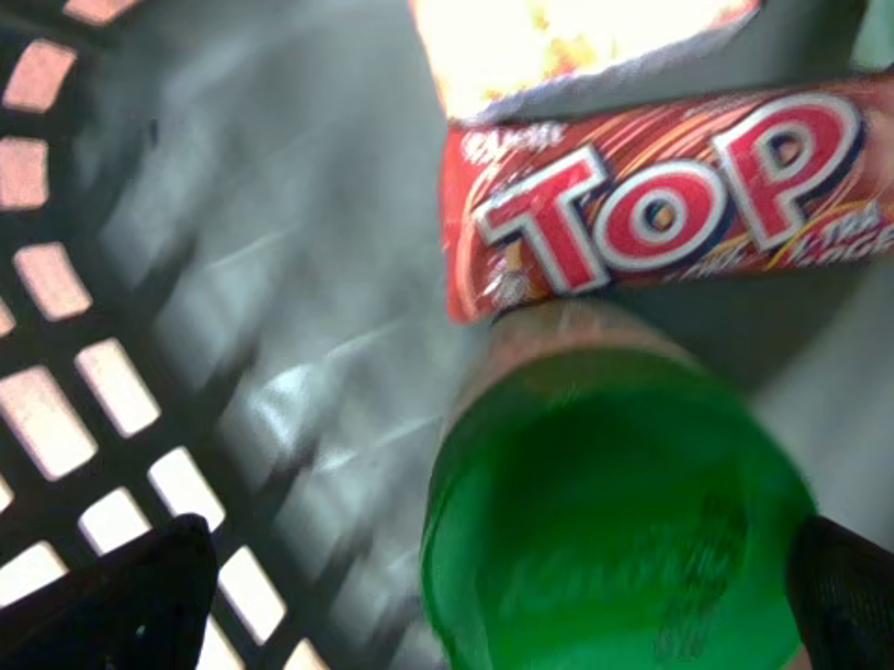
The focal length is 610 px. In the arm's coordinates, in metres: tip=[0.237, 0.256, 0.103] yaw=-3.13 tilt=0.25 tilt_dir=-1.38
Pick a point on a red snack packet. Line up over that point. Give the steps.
Red snack packet: pixel (742, 183)
Spot straight below the gripper: (490, 549)
Offset right in the picture ≈ 0.056 m
Offset up in the picture ≈ 0.058 m
Picture right, in the arm's axes = (cos(yaw), sin(yaw)) = (cos(-3.13), sin(-3.13)) = (-1.000, -0.012)
Picture up, in the arm's axes = (-sin(yaw), cos(yaw)) = (0.012, -1.000)
Move = offset right * picture right + offset up * picture up = 0.056 * (-1.000, -0.012) + 0.058 * (0.012, -1.000) = (-0.055, -0.059) m
Goal = tip + move = (0.237, 0.256) + (-0.055, -0.059) = (0.182, 0.197) m
Distance to move = sqrt((-0.055)^2 + (-0.059)^2) = 0.081 m
Already lined up (within 0.02 m)? 0.081 >= 0.02, so no
